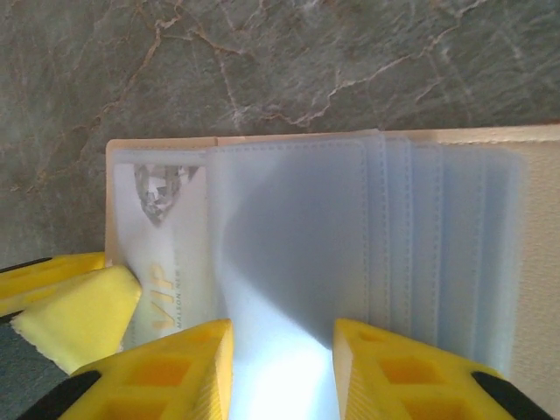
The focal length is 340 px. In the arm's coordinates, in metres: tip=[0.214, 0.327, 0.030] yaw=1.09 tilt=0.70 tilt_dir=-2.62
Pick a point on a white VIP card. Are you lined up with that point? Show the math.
White VIP card: pixel (160, 201)
Going straight down, the gripper lands at: (294, 329)
Error right in the picture ~ -0.054 m
Error up in the picture ~ 0.034 m
Picture right, in the arm's axes = (cos(yaw), sin(yaw)) = (cos(1.09), sin(1.09)) = (0.462, 0.887)
Picture up, in the arm's axes = (-sin(yaw), cos(yaw)) = (-0.887, 0.462)
Move = error right * picture right + error up * picture up = -0.054 * (0.462, 0.887) + 0.034 * (-0.887, 0.462) = (-0.055, -0.032) m
Goal = tip + move = (0.214, 0.327) + (-0.055, -0.032) = (0.159, 0.295) m
Length of the move = sqrt((-0.055)**2 + (-0.032)**2) = 0.064 m
Lined up (within 0.02 m)? 0.064 >= 0.02, so no
